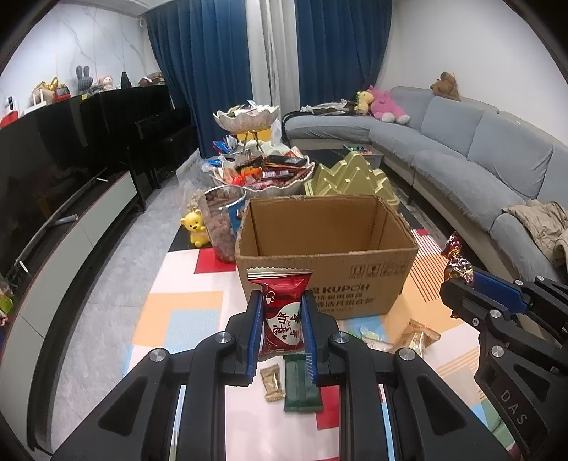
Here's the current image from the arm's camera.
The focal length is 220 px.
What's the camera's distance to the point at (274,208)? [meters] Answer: The point at (274,208) sits about 0.361 m away.
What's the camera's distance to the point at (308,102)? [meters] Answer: The point at (308,102) sits about 2.197 m away.
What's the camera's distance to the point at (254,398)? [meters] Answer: The point at (254,398) sits about 0.241 m away.
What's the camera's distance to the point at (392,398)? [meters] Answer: The point at (392,398) sits about 0.054 m away.
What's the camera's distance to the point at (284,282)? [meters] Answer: The point at (284,282) sits about 0.113 m away.
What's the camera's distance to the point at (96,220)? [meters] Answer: The point at (96,220) sits about 0.953 m away.
